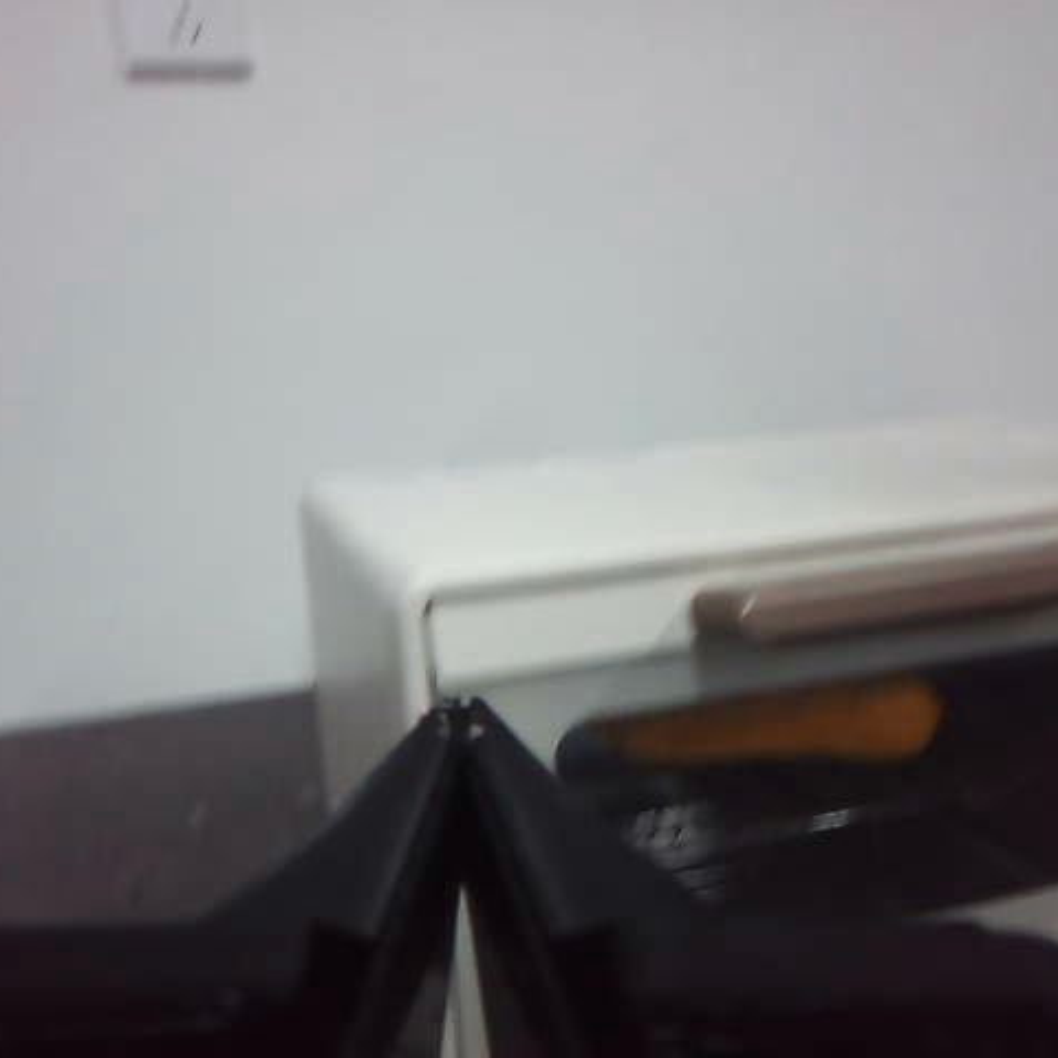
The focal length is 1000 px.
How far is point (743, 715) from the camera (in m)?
0.41
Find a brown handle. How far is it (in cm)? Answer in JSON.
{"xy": [803, 607], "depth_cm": 27.6}
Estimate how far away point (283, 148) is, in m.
0.72
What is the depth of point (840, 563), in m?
0.29
